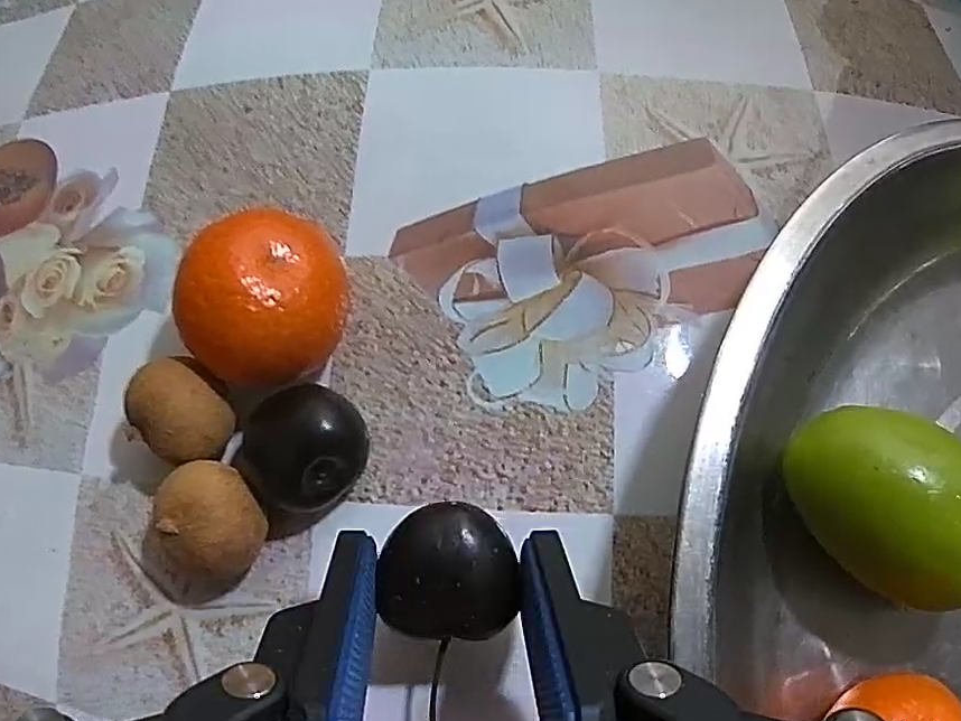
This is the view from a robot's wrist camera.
For a 10 cm opening, is the tangerine located at (260, 300) narrow enough? Reply YES or NO.
YES
